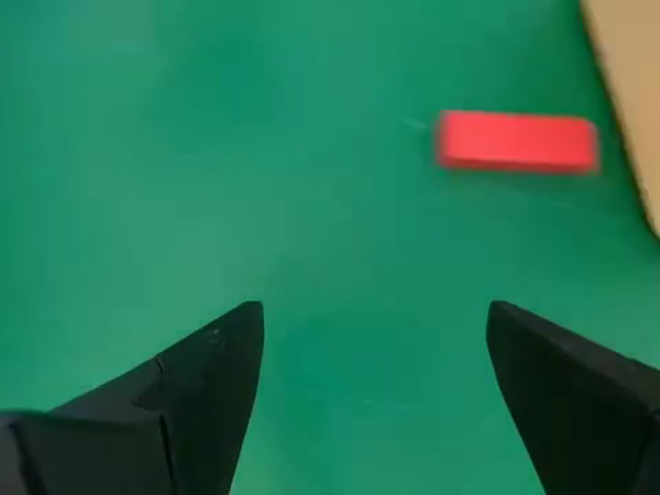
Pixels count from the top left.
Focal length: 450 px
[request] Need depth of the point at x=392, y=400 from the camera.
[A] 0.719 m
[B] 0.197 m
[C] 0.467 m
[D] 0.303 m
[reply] [B]
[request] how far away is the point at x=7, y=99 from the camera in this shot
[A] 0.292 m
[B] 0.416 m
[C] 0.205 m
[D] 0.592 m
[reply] [C]
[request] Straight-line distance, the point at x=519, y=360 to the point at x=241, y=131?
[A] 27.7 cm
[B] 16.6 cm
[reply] [B]
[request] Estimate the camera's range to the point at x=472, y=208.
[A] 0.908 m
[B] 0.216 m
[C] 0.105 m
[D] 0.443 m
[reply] [B]
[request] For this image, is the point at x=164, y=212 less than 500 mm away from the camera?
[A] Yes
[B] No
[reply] [A]
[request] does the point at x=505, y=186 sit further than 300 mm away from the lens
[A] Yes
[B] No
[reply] [B]
